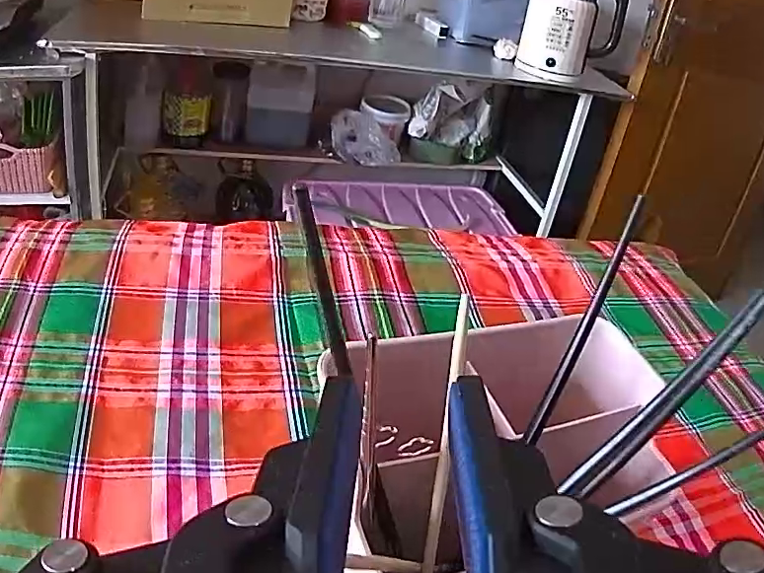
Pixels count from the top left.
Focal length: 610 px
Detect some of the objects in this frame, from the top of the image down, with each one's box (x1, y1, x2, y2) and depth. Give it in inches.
1. clear plastic storage box: [245, 63, 317, 149], 54.4 in
2. purple plastic crate: [284, 180, 516, 236], 57.6 in

